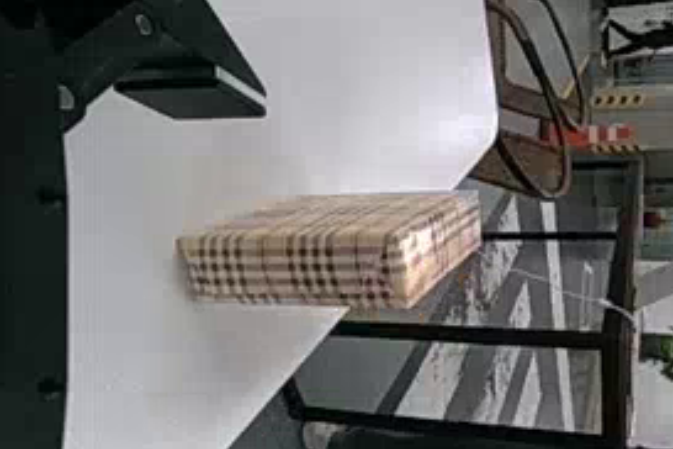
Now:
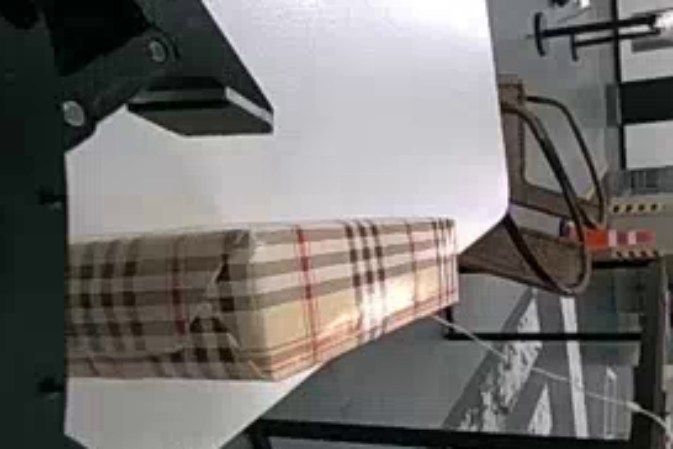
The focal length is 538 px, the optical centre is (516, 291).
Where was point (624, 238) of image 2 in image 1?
[605, 133]
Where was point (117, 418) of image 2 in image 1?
[264, 323]
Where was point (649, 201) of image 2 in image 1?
[632, 92]
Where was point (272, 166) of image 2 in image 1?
[330, 136]
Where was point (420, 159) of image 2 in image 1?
[427, 104]
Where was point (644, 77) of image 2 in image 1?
out of view
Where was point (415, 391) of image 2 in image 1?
hidden
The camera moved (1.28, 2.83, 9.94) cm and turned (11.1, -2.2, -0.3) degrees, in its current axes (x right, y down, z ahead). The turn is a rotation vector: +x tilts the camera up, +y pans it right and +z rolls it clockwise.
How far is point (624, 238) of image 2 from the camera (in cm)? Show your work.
Same point in image 1: (605, 133)
Lens distortion: small
Without the rotation = (605, 133) rotated by (-11.1, 2.2, 0.3) degrees = (623, 241)
Disparity in y = 241 - 238 = 3 px, too small to triangulate
Estimated depth ≈ 476.7 cm
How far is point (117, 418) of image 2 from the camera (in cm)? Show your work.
Same point in image 1: (264, 323)
Lens distortion: small
Without the rotation = (264, 323) rotated by (-11.1, 2.2, 0.3) degrees = (281, 427)
Disparity in x = 281 - 117 = 164 px
Pixels from centre = 281 - 516 = -235 px
Depth = (focal length * move right - pixels from centre * move ahead) / disparity = (538 * 1.28 - (-235) * 9.94) / 164 = (688.64 - (-2335.9)) / 164 = 3024.54 / 164 = 18.4 cm
